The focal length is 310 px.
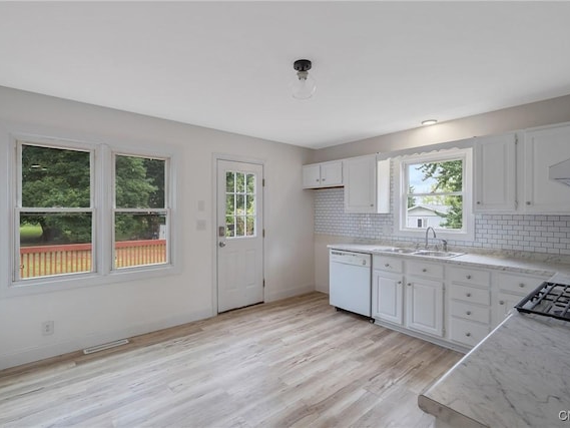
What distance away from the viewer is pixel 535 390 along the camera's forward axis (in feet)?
2.74

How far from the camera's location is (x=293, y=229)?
498 centimetres

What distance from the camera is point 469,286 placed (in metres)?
2.97

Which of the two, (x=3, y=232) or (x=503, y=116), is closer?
(x=3, y=232)

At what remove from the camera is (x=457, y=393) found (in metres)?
0.82

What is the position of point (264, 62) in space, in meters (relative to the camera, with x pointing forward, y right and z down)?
(2.21, -0.15, -1.09)

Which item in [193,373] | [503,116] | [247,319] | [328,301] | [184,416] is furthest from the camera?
[328,301]

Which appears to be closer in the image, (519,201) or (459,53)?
(459,53)

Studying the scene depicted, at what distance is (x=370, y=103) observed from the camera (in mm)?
3053

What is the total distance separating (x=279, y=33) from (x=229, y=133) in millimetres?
2408

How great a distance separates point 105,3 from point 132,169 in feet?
6.84

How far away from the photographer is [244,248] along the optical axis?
4.35m

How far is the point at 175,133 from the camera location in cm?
366

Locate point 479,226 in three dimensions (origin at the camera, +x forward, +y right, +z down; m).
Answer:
(3.43, 2.14, 0.13)

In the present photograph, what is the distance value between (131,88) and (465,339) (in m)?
3.86

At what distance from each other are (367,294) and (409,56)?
2.67 m

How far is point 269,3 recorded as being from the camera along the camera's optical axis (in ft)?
5.20

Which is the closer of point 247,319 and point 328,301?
point 247,319

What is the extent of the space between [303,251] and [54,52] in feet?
13.2

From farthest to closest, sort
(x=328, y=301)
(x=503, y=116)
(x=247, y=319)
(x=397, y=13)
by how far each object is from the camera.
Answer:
(x=328, y=301) → (x=247, y=319) → (x=503, y=116) → (x=397, y=13)

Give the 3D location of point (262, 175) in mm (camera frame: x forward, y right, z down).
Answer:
(4541, -332, -565)

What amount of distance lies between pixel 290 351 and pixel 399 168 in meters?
2.74

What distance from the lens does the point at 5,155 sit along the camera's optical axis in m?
2.59
